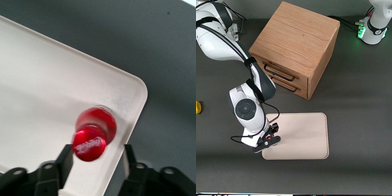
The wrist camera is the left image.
(1) How much space is there between your fingertips and the coke bottle at 95,132? [millimetres]
Solution: approximately 22 millimeters
